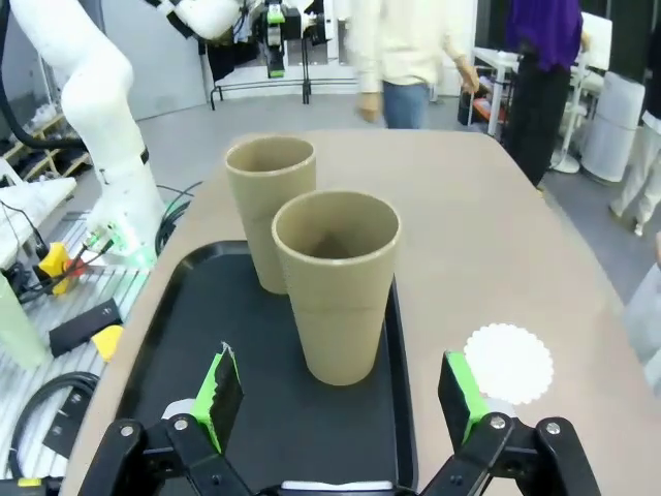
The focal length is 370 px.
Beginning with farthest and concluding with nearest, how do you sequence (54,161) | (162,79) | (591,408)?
(162,79), (54,161), (591,408)

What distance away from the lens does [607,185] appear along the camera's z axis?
231.6cm

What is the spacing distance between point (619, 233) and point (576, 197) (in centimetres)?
41.3

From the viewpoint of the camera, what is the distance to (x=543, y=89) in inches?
64.77

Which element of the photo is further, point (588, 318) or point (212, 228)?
point (212, 228)

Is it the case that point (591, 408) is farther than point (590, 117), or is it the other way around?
point (590, 117)

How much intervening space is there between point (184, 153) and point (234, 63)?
1.29m

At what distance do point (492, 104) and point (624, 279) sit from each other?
1609 millimetres

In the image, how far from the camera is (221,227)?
1.698ft

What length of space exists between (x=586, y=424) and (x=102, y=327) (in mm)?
680

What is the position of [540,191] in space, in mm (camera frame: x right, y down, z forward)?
(1358, -442, 2212)

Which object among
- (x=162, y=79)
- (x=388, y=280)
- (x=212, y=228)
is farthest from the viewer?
(x=162, y=79)

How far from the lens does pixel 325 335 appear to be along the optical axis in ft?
0.88

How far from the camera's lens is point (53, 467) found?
35.1 cm

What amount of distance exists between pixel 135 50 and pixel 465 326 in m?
4.21

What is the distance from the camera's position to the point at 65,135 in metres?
2.48

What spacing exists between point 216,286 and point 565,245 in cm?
47.6

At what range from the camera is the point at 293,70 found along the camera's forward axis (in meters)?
3.57

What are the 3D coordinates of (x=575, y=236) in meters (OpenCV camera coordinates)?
(1.382, -0.128, 1.858)

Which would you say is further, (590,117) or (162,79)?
(162,79)

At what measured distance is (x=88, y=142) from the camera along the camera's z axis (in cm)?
52.4

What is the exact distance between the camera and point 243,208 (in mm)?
339

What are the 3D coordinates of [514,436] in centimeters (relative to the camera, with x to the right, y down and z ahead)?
(5.0, 5.0, 8.9)
